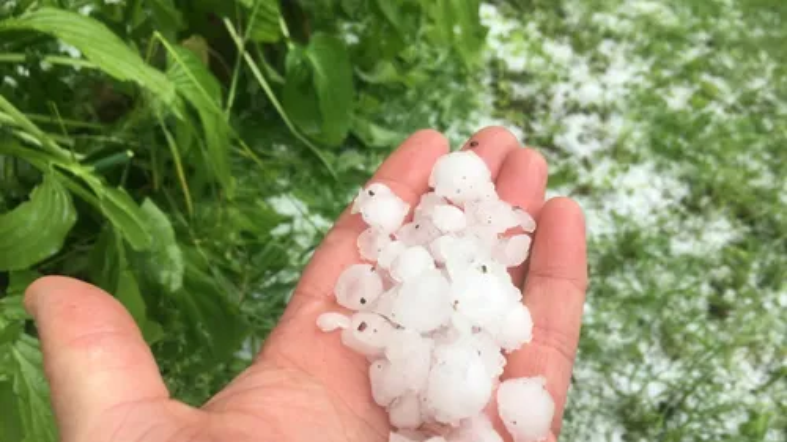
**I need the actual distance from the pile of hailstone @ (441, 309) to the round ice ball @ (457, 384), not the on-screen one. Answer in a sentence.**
The distance is about 3.7 cm.

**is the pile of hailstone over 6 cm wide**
yes

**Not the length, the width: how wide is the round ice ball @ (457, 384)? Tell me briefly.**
Something like 2.3 cm.

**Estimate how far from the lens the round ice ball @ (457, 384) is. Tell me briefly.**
Depth: 43.5 cm.

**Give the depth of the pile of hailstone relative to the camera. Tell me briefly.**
Depth: 46.2 cm.

